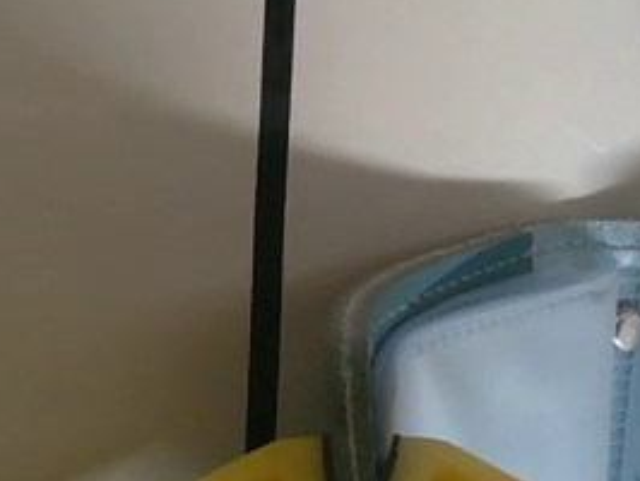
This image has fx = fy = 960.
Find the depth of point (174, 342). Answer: 107 mm
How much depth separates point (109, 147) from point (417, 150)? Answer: 22 mm
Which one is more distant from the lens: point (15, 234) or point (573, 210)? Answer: Point (573, 210)
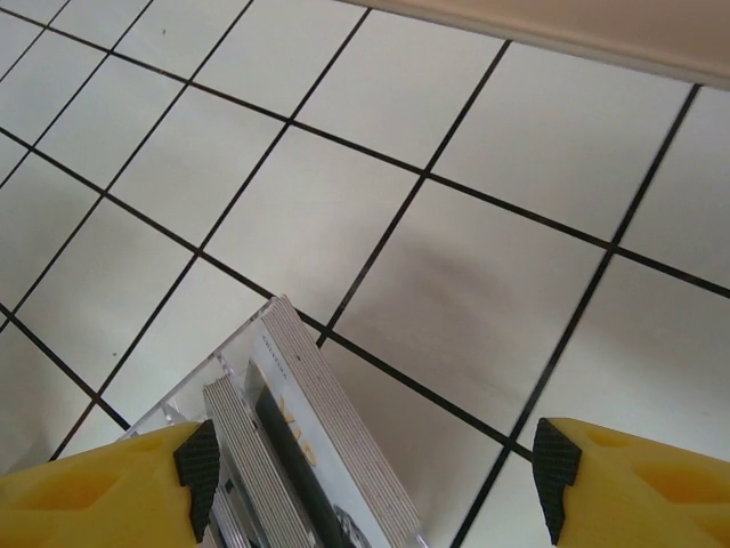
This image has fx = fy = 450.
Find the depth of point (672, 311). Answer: 190 mm
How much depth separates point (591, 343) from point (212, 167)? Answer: 97 mm
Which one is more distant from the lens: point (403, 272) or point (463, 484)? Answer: Point (403, 272)
